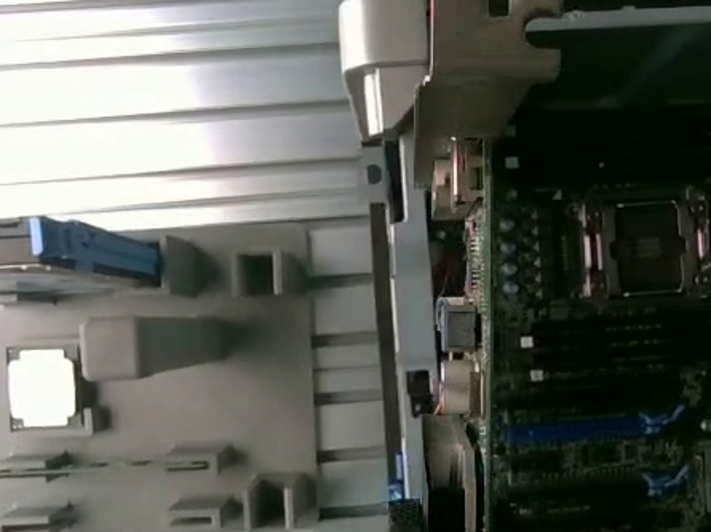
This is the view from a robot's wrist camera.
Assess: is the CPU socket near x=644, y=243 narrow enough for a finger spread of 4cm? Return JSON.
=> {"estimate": false}
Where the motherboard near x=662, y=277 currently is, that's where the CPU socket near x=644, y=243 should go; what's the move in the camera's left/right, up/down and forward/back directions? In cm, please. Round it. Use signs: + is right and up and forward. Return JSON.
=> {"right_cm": 1, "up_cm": -2, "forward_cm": 0}
